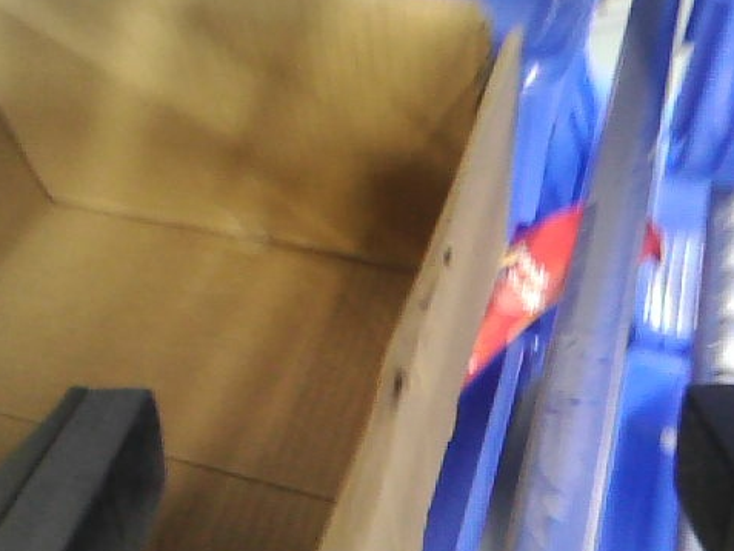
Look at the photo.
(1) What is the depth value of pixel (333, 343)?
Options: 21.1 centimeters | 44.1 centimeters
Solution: 44.1 centimeters
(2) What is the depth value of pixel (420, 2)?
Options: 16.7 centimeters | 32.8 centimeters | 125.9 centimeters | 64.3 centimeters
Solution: 32.8 centimeters
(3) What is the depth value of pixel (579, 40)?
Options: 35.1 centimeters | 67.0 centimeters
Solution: 35.1 centimeters
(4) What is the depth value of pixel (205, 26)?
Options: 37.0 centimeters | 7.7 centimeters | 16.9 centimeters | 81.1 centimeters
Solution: 37.0 centimeters
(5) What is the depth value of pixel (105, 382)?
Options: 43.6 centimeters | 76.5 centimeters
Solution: 43.6 centimeters
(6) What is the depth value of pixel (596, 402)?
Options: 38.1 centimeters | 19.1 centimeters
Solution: 38.1 centimeters
